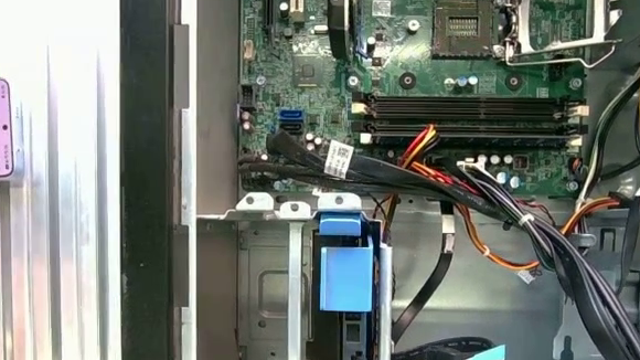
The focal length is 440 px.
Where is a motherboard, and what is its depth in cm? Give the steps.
Location: (356, 60)
Edges: (241, 85), (584, 85)
Size in pixels = 584 - 241 = 343 px
Actual size ~ 24.1 cm
Depth = focal length * actual size / size in pixels = 440 * 24.1 / 343 = 30.9 cm
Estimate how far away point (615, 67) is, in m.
0.311
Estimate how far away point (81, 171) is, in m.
0.339
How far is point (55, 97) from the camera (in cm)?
33.7
